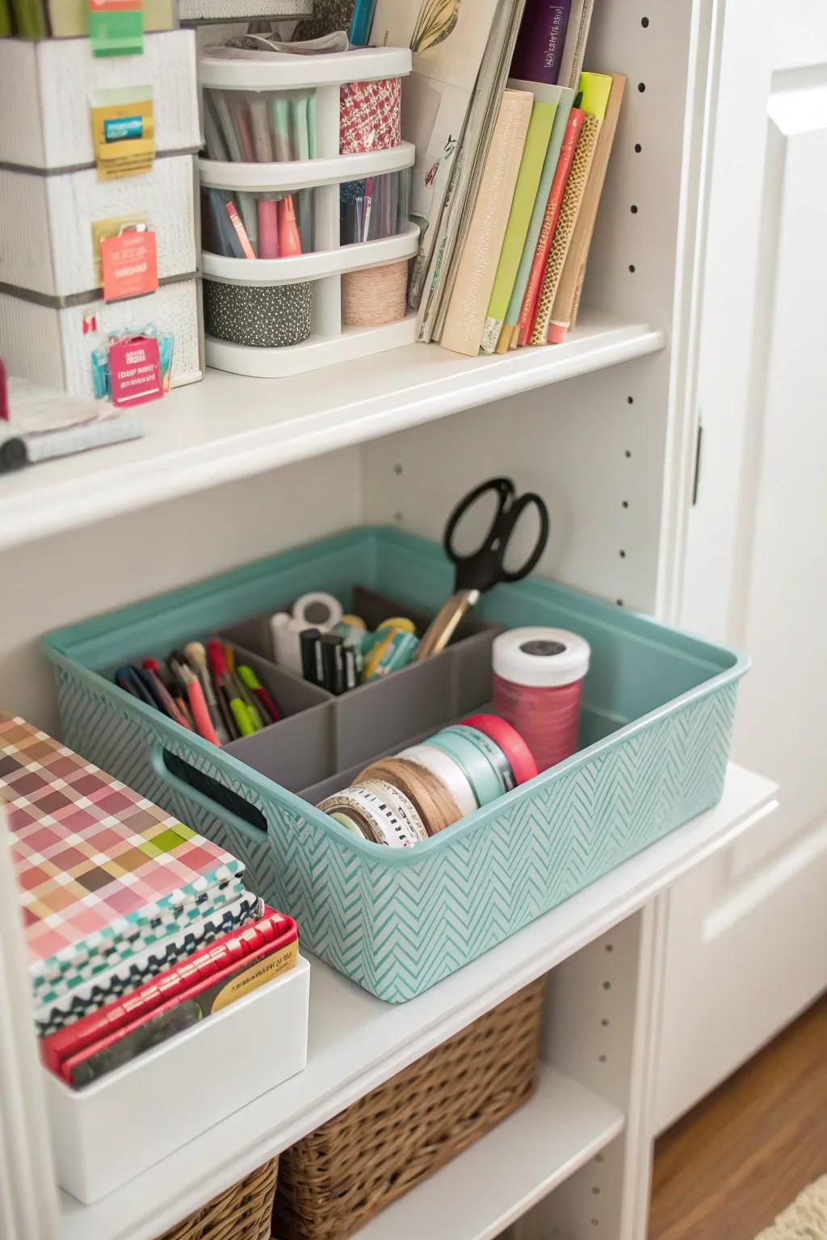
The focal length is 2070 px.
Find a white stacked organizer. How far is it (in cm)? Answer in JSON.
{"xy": [322, 210], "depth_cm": 116.4}
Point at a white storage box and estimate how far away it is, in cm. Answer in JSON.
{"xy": [178, 1087], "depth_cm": 103.5}
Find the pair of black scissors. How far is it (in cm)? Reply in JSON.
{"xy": [484, 557], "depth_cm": 140.6}
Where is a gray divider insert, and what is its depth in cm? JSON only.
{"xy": [365, 707], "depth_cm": 130.5}
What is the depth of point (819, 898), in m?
1.756
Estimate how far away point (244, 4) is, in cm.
123.6
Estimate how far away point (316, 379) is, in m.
1.169
